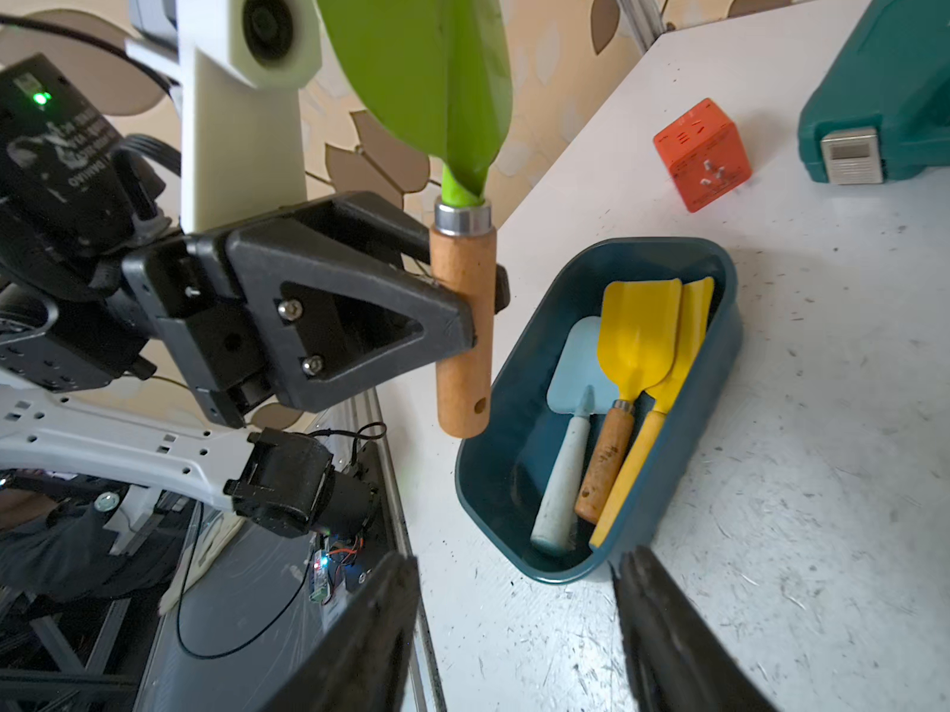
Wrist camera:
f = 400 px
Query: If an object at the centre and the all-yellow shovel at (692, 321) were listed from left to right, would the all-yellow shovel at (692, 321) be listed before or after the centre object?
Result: After.
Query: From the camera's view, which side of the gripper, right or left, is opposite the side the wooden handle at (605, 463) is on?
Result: Left.
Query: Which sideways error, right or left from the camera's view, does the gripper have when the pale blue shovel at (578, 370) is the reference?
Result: Left.
